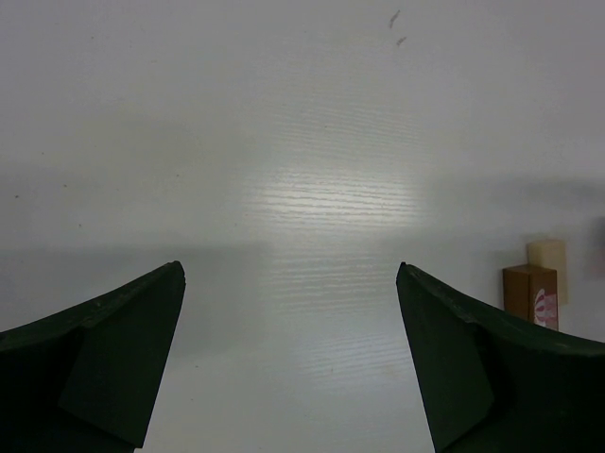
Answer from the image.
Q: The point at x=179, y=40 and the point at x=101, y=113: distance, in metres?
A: 0.068 m
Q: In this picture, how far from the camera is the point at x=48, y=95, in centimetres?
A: 21.7 cm
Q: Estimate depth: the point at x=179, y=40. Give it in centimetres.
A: 23.7 cm
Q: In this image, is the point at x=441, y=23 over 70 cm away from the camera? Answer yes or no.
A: no
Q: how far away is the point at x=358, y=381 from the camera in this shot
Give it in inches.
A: 11.3 in
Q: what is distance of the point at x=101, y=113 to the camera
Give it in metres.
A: 0.226 m
